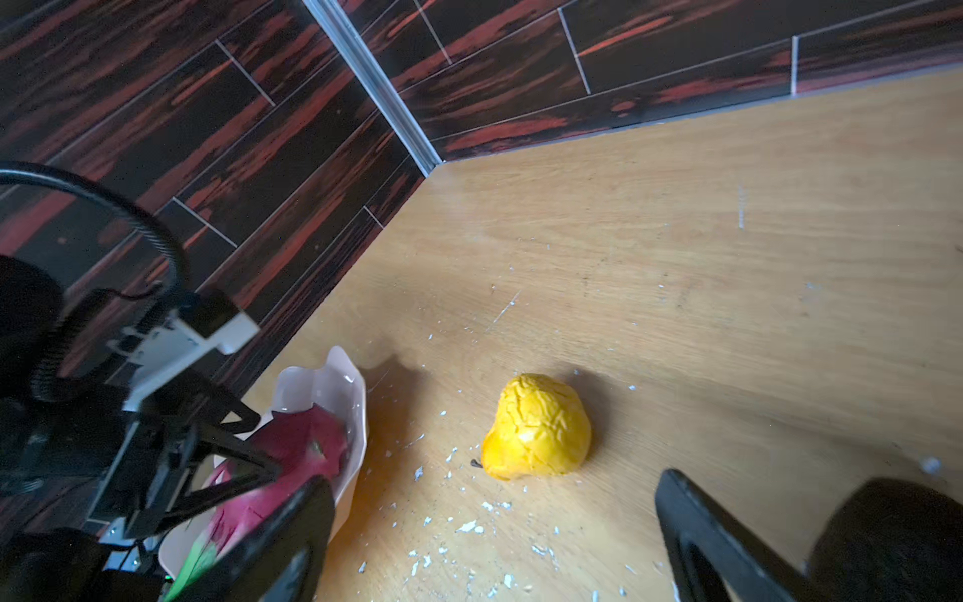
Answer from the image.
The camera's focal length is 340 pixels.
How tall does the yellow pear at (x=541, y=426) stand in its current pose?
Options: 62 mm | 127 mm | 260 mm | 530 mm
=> 62 mm
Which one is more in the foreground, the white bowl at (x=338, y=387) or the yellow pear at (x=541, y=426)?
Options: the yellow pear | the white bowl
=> the yellow pear
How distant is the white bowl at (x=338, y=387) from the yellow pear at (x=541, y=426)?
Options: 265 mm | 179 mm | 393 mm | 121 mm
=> 265 mm
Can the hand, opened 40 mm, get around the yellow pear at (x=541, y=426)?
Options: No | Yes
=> No
